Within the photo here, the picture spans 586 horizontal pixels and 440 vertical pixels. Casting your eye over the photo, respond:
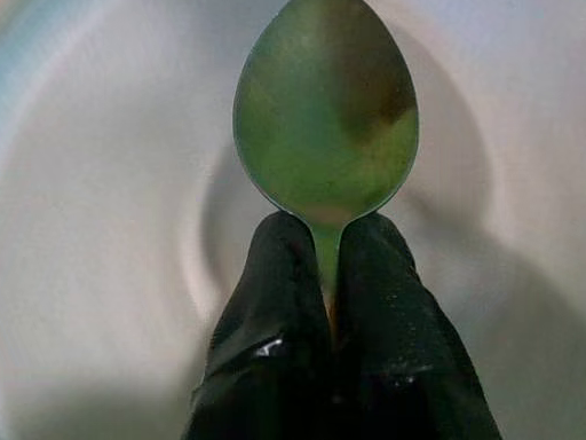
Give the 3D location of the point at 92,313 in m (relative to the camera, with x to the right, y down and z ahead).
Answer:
(-0.056, 0.026, 0.129)

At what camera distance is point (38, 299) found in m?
0.128

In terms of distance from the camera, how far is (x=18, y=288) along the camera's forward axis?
12.8 centimetres

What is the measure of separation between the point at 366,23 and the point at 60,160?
9.5 centimetres

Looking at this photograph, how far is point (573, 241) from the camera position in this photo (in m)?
0.111

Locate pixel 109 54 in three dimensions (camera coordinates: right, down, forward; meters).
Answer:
(-0.055, -0.049, 0.135)

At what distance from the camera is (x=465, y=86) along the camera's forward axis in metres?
0.116

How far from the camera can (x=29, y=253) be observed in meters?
0.130

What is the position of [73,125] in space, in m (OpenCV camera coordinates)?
(-0.065, -0.028, 0.135)

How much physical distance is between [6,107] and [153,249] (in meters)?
0.060

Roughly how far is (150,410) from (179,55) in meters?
0.099

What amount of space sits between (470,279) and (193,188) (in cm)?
7.7

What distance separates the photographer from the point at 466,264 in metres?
0.115

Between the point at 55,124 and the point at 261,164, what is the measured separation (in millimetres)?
73

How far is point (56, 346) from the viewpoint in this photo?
12.7 centimetres

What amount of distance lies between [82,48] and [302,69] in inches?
2.92

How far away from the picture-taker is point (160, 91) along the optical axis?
13.4cm

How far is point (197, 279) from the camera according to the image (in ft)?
0.421
